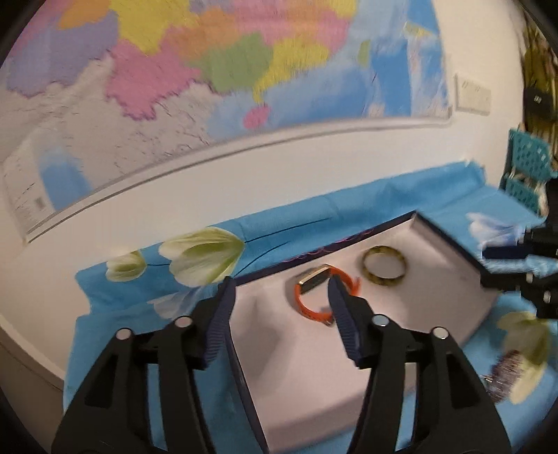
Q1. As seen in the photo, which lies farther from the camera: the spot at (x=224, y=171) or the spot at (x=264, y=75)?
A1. the spot at (x=224, y=171)

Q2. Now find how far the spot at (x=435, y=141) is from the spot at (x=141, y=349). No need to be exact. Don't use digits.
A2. twenty-one inches

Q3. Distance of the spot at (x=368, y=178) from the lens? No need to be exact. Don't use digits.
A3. thirteen inches

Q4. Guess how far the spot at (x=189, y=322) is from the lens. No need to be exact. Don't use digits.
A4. three inches

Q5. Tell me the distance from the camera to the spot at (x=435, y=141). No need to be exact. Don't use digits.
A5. thirteen inches

